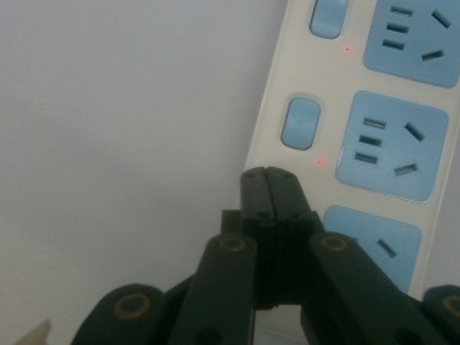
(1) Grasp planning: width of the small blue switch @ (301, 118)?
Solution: I'd say 1.1 cm.
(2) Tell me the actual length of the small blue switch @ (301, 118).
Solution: 1.8 cm end to end.
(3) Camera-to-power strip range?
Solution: The depth is 11.1 cm.
